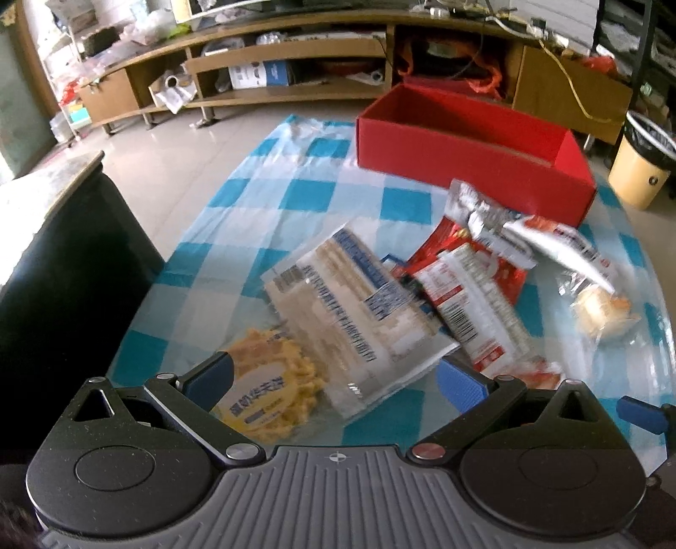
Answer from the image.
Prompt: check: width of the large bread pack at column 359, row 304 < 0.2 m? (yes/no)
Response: Yes

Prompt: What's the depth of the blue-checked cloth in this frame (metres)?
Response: About 0.349 m

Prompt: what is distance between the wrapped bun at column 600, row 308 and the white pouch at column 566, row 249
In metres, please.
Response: About 0.062 m

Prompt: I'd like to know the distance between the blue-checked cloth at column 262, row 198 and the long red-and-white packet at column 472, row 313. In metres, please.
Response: About 0.257 m

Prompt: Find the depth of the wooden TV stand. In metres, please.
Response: About 0.914 m

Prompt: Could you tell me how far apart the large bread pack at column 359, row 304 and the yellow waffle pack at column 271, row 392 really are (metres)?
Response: About 0.087 m

